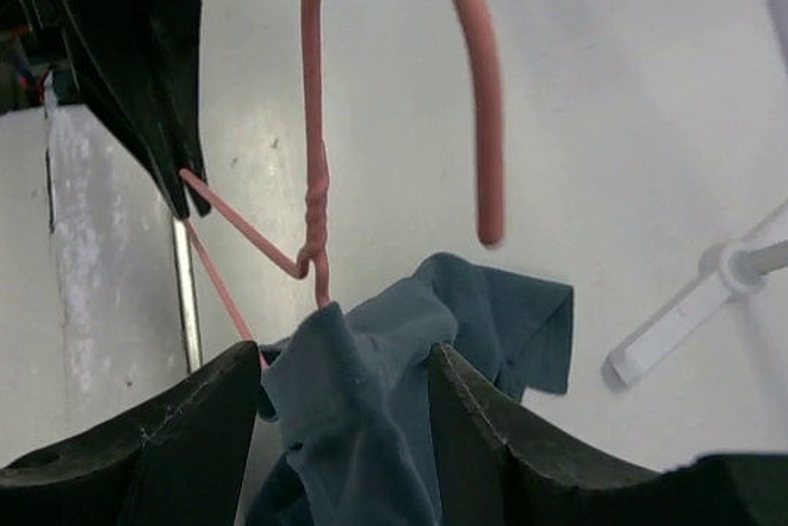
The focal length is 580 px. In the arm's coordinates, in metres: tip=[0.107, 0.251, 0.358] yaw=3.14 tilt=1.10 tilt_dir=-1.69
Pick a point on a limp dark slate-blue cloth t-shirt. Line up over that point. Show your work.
Limp dark slate-blue cloth t-shirt: pixel (375, 442)
Going straight down, the gripper lands at: (270, 392)
Gap right in the picture ≈ 0.015 m
Gap up in the picture ≈ -0.024 m
Picture right, in the arm's axes = (cos(yaw), sin(yaw)) = (cos(3.14), sin(3.14)) = (-1.000, 0.002)
Picture up, in the arm's axes = (-sin(yaw), cos(yaw)) = (-0.002, -1.000)
Move = gap right · picture right + gap up · picture up = 0.015 · (-1.000, 0.002) + (-0.024) · (-0.002, -1.000) = (-0.015, 0.024) m
Target = tip + move = (0.107, 0.251) + (-0.015, 0.024) = (0.092, 0.275) m
Length of the move = √((-0.015)² + 0.024²) = 0.028 m
Lined up already (within 0.02 m)? 0.028 ≥ 0.02, so no
